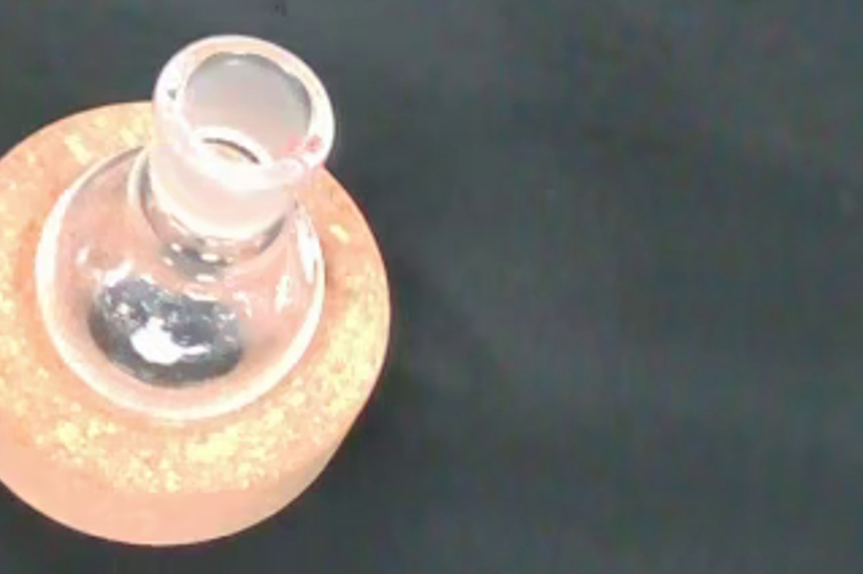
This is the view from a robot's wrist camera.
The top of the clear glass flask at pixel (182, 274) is 3.3in above the tabletop.
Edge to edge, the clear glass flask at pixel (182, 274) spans 1.8in.
